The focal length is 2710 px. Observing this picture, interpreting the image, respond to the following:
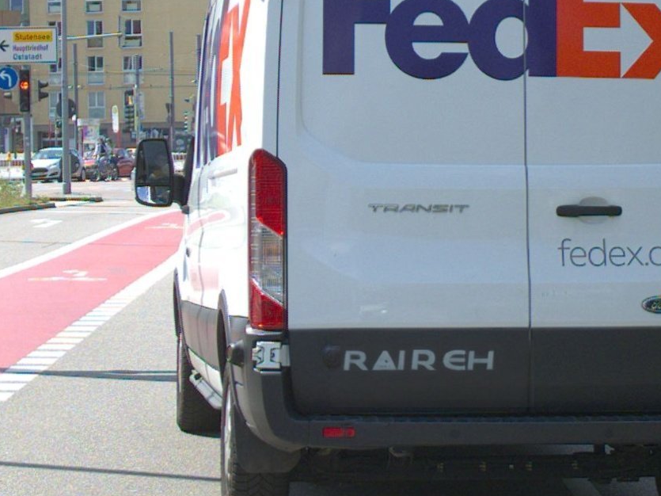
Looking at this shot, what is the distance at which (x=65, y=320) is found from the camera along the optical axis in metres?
23.6

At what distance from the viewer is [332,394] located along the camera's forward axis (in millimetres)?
9289

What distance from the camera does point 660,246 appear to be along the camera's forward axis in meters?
9.37

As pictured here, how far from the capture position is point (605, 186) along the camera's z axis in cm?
933

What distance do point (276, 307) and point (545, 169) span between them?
1051 mm

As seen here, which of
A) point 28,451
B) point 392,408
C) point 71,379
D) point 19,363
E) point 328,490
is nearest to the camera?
point 392,408

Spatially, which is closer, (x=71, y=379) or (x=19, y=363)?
(x=71, y=379)

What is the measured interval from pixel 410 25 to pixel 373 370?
1181 mm

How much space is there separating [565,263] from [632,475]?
1.43m

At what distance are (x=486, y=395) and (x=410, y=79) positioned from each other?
1.11 meters

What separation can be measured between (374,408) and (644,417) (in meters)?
0.96

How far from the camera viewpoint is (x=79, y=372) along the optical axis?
1825 centimetres

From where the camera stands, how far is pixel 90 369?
722 inches

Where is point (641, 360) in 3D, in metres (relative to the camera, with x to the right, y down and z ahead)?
(1.07, 0.38, 9.32)

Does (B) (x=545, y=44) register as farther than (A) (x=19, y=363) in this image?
No

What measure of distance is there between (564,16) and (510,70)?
27 centimetres

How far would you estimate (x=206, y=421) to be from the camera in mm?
13822

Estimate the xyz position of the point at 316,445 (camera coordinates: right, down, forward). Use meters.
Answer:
(-0.05, 0.67, 9.26)

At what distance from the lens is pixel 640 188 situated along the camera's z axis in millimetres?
9379

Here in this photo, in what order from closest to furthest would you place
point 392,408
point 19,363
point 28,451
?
point 392,408 < point 28,451 < point 19,363

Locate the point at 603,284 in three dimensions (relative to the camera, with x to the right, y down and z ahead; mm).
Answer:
(941, 123, 9337)

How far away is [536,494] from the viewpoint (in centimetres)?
1038
